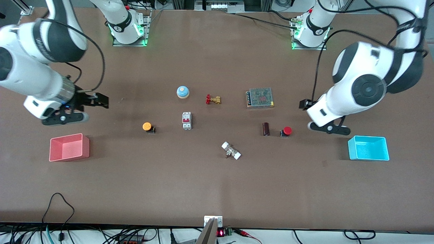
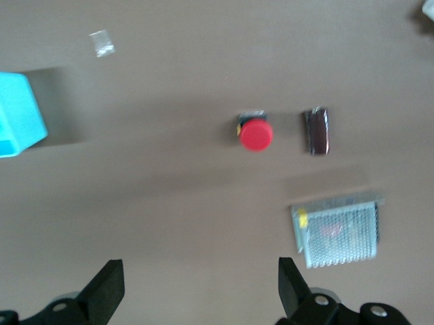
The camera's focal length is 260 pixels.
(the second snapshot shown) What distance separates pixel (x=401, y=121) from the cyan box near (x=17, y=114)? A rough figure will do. 532 mm
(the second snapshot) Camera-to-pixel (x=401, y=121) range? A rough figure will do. 372 mm
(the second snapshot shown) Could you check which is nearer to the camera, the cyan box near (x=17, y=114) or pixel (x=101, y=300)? pixel (x=101, y=300)
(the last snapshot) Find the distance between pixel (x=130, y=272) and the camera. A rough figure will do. 500 mm
